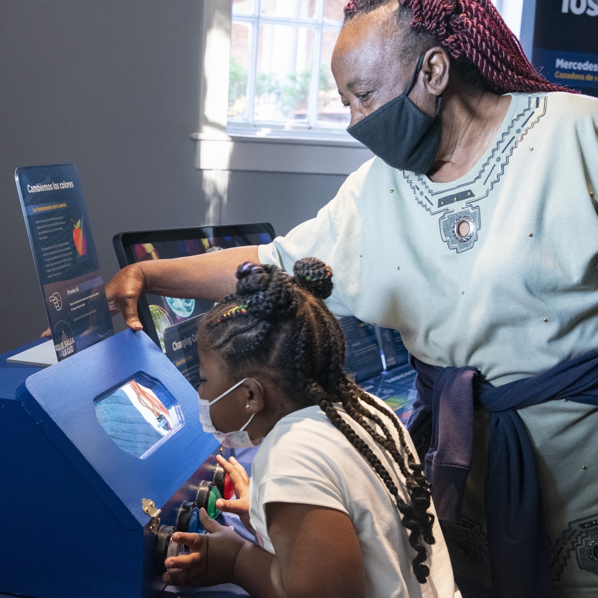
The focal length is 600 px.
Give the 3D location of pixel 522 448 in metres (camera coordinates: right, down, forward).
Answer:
(0.41, 0.27, 1.10)

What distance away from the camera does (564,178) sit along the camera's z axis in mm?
1048

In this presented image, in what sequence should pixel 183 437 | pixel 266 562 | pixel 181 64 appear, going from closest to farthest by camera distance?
pixel 266 562 → pixel 183 437 → pixel 181 64

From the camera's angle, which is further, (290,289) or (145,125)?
(145,125)

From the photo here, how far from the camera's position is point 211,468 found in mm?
1076

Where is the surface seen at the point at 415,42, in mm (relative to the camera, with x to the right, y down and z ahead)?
(213, -468, 1086)

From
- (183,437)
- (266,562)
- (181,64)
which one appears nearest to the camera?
(266,562)

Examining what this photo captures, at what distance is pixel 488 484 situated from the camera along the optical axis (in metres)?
1.14

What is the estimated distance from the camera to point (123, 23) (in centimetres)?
230

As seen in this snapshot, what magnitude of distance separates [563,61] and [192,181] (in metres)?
1.91

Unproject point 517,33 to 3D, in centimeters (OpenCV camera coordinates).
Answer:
(110, -134, 300)

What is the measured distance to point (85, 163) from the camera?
237cm

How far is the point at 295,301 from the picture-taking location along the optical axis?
86 cm

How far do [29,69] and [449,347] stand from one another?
1926 millimetres

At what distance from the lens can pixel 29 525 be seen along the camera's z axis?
2.79 ft

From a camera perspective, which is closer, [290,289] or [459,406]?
[290,289]

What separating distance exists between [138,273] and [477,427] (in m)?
0.77

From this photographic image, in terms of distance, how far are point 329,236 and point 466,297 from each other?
0.34 meters

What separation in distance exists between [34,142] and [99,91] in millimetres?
318

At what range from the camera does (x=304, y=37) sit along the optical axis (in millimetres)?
2936

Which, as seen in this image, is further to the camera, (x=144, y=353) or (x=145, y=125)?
(x=145, y=125)

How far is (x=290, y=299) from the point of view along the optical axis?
85cm

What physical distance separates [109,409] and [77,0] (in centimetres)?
188
